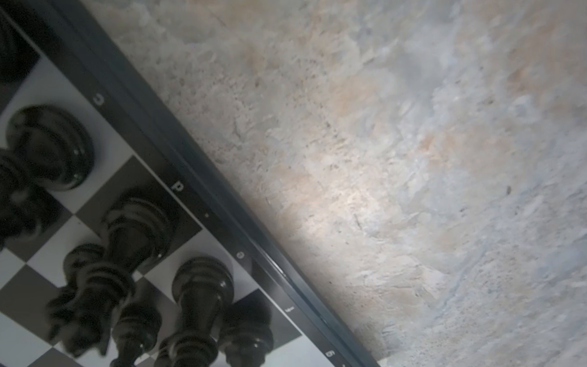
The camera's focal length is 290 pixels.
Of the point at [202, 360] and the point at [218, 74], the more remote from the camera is the point at [218, 74].
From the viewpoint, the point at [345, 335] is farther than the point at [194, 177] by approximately 0.030 m.
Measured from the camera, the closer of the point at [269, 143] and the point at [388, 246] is the point at [269, 143].
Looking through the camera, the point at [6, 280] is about 0.081 m away.
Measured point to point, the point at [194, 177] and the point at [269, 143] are 0.031 m apart.
